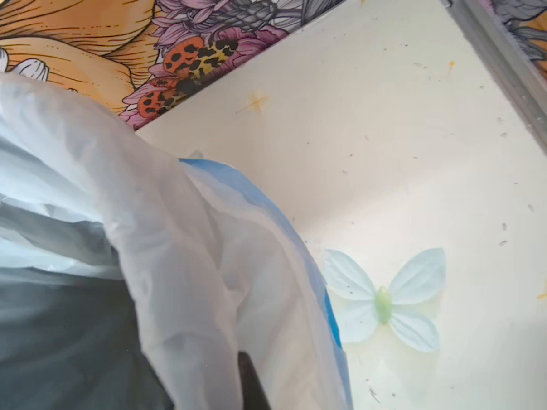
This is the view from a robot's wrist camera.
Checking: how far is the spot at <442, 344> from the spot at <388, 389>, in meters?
0.061
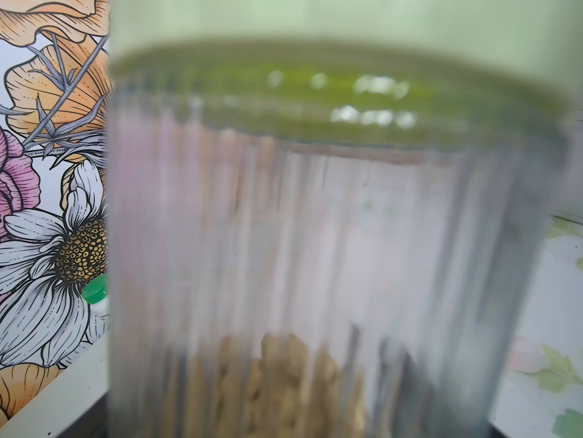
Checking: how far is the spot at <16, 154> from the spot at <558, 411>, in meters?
0.629
